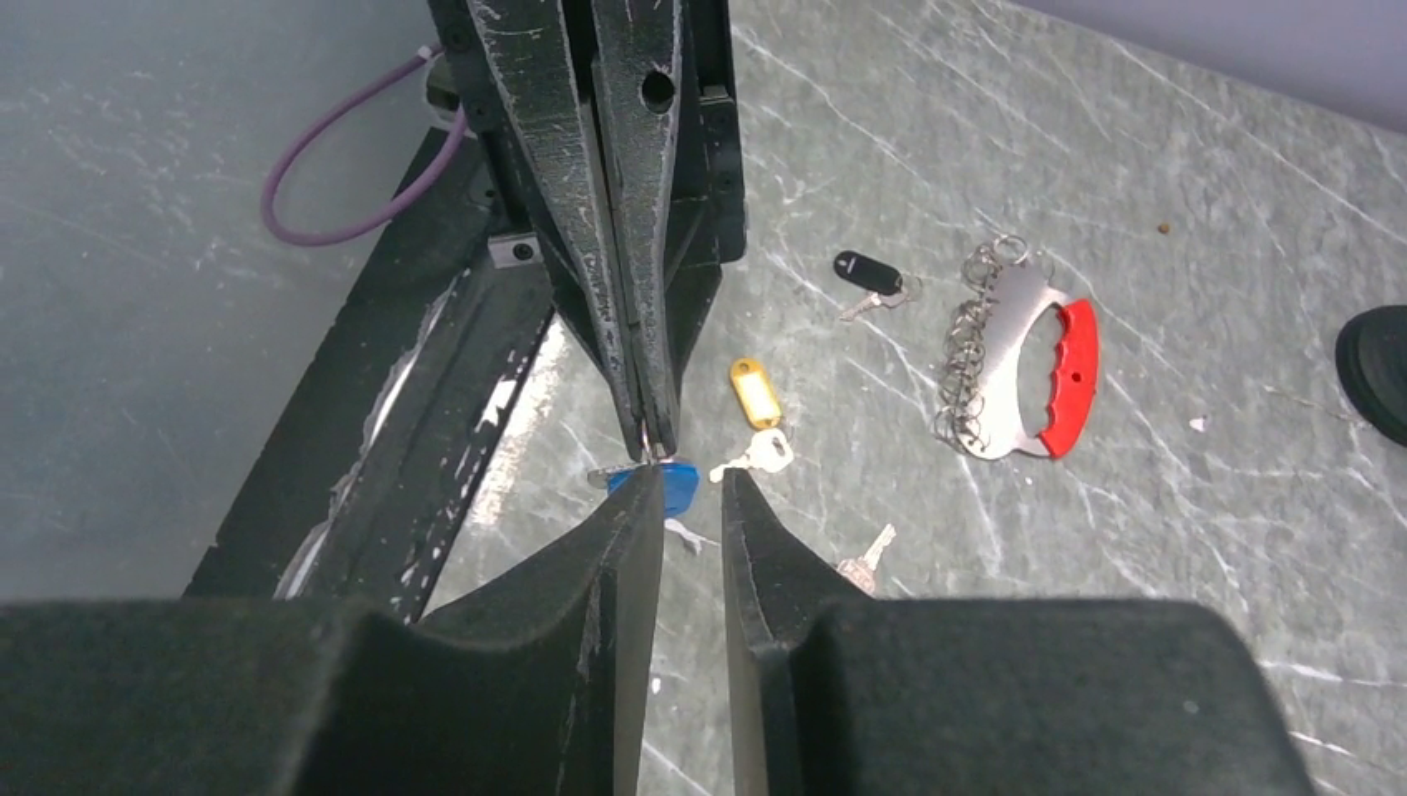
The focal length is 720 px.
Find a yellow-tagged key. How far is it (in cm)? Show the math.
Position in the image: (754, 390)
Edge pixels: (741, 358), (770, 427)
Size in pixels = sqrt((770 - 741)**2 + (427 - 358)**2) = 75 px
True size ~ 4.9 cm
Depth = focal length * true size / size in pixels = 720 * 4.9 / 75 = 47.0 cm
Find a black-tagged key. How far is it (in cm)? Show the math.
Position in the image: (861, 269)
Edge pixels: (834, 260), (902, 287)
Size in pixels = sqrt((902 - 834)**2 + (287 - 260)**2) = 73 px
True size ~ 5.0 cm
Depth = focal length * true size / size in pixels = 720 * 5.0 / 73 = 49.3 cm
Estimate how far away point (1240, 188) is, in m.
0.563
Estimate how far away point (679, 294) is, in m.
0.207
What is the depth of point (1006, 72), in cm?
57.5
